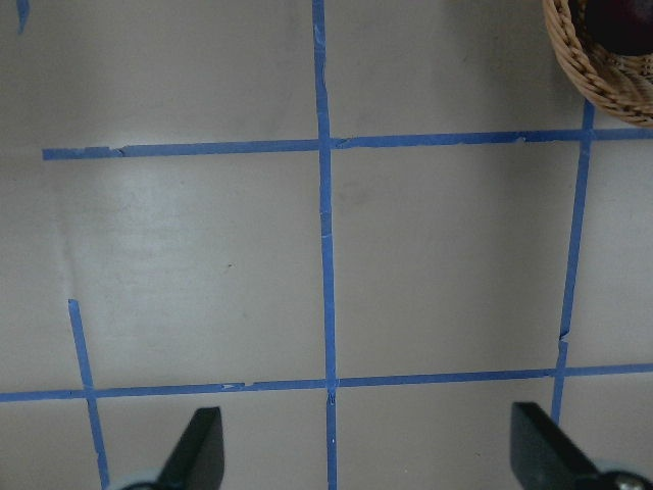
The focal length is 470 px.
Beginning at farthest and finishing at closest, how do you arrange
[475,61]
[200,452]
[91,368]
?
[91,368]
[475,61]
[200,452]

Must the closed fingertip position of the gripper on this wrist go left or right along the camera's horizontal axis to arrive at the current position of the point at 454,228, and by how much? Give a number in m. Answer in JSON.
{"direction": "right", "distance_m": 0.106}

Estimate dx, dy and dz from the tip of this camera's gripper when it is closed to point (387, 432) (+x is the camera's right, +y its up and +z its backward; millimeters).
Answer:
(50, -140, -342)

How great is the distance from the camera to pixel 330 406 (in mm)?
492

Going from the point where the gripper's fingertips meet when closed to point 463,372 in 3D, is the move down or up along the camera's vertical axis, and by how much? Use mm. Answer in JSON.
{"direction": "down", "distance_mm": 72}

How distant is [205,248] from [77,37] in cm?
20.5

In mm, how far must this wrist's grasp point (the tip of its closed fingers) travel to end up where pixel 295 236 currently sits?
293

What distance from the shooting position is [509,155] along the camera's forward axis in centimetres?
42.7

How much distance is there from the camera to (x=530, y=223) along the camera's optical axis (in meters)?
0.445

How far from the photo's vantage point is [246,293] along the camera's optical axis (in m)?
0.456

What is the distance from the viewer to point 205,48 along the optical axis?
0.396 meters

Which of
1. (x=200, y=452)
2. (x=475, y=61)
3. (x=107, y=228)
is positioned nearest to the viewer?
(x=200, y=452)

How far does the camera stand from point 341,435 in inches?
19.73

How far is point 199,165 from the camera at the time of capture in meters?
0.422

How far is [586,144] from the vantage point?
427 millimetres

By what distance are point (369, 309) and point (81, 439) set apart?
332mm

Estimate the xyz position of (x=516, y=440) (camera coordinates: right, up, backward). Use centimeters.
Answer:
(5.6, -5.8, -14.0)

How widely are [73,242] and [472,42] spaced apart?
1.302 feet

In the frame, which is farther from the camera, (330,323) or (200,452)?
(330,323)

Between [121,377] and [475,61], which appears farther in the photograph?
[121,377]

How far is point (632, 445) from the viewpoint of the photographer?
1.692ft

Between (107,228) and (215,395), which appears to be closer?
(107,228)

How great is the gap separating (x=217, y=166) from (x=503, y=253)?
278mm

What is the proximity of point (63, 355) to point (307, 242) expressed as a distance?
268 mm

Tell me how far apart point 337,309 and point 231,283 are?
0.345ft

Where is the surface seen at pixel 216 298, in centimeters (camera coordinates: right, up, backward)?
(-10.8, -5.1, -45.6)

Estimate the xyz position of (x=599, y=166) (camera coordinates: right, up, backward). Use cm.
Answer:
(24.7, 7.1, -43.3)
